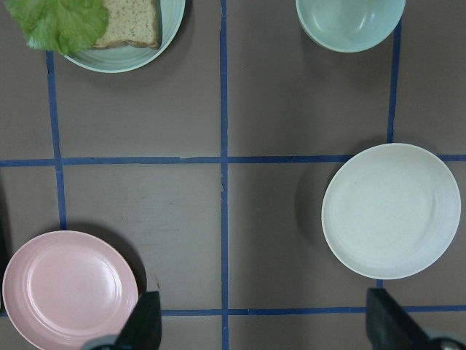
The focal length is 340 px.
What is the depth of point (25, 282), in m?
0.51
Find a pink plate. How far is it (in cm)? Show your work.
Pixel: (69, 294)
Edge pixels: (7, 313), (128, 264)
Apparent size = sqrt((128 - 7)^2 + (313 - 264)^2) = 131 px
Real size ≈ 19.7 cm
Depth = focal length * real size / apparent size = 340 * 19.7 / 131 = 51.1 cm
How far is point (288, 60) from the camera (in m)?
0.48
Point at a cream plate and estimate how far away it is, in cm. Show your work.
Pixel: (392, 211)
Edge pixels: (340, 261), (441, 160)
Apparent size = sqrt((441 - 340)^2 + (261 - 160)^2) = 143 px
Real size ≈ 20.1 cm
Depth = focal length * real size / apparent size = 340 * 20.1 / 143 = 47.8 cm
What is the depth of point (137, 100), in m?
0.48
